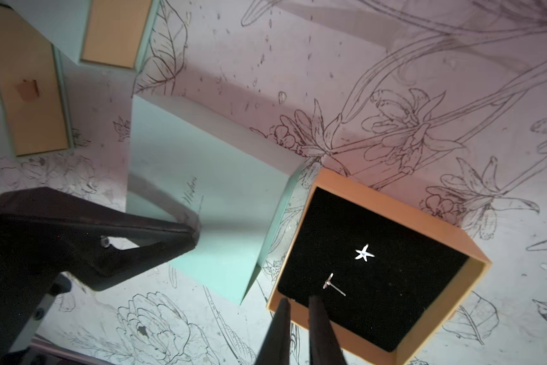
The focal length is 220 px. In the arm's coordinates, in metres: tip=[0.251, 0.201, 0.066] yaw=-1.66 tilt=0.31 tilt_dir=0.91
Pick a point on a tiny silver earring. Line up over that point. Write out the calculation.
Tiny silver earring: pixel (328, 284)
Spot straight below the gripper: (317, 255)
Offset right in the image ≈ 0.008 m
Offset up in the image ≈ -0.018 m
Image right, in the arm's axes = (cos(yaw), sin(yaw)) = (cos(-1.66), sin(-1.66)) = (-0.089, -0.996)
Image up, in the arm's axes = (-sin(yaw), cos(yaw)) = (0.996, -0.089)
Move = offset right * image right + offset up * image up = 0.008 * (-0.089, -0.996) + (-0.018) * (0.996, -0.089) = (-0.019, -0.006) m
Target = tip + move = (0.251, 0.201) + (-0.019, -0.006) = (0.232, 0.195) m
Distance to move = sqrt((-0.019)^2 + (-0.006)^2) = 0.01992 m
Lined up before the move (within 0.02 m)? 0.01992 < 0.02, so yes
